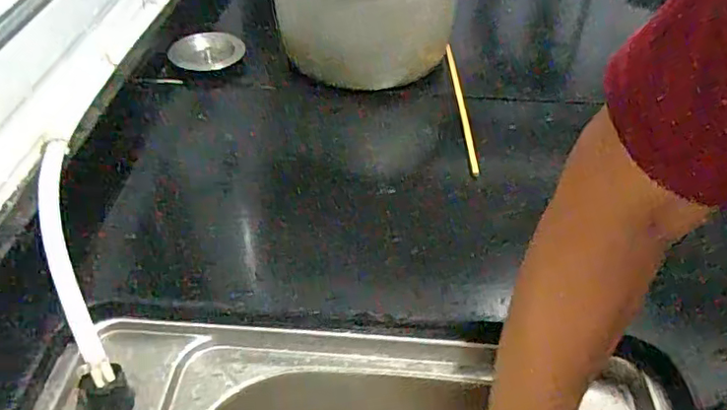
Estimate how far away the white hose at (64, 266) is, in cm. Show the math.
Edge pixels: (48, 141), (98, 387)
Actual span ≈ 19.0 cm
Apparent span = √((98 − 48)² + (387 − 141)²) = 251 px
Focal length ≈ 580 px
Depth = focal length × actual span ÷ apparent span = 580 × 19.0 ÷ 251 = 43.9 cm
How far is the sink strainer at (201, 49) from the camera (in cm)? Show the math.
Edge pixels: (166, 54), (246, 49)
Actual span ≈ 9.3 cm
Apparent span = √((246 − 166)² + (54 − 49)²) = 80 px
Depth = focal length × actual span ÷ apparent span = 580 × 9.3 ÷ 80 = 67.4 cm
